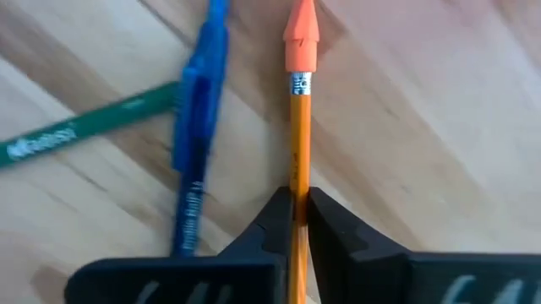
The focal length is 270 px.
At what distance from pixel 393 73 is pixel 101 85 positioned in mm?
106

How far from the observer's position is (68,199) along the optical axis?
0.10 m

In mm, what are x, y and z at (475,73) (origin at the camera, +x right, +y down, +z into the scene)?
(79, -31, 107)

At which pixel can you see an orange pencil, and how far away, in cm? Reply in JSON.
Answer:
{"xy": [294, 160], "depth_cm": 9.9}

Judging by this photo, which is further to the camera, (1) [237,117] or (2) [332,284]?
(1) [237,117]

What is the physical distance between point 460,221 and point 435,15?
0.291ft

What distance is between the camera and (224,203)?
11.0 cm

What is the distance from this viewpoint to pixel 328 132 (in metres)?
0.11

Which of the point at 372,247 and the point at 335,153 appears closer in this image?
the point at 372,247

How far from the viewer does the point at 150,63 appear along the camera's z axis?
0.308 ft

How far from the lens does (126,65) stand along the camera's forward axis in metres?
0.09

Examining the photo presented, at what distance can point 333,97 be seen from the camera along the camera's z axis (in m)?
0.10

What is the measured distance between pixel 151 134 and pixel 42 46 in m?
0.04

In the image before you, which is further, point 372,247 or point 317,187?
point 317,187

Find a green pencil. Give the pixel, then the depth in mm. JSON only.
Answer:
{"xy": [76, 134], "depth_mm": 95}

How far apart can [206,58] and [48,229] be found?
90 millimetres

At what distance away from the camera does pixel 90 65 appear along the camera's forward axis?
92 mm

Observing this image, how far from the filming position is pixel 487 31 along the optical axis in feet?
0.34

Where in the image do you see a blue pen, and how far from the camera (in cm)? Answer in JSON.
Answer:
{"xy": [197, 144], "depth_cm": 9.7}

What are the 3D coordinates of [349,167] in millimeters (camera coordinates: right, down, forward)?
(30, 6, 111)
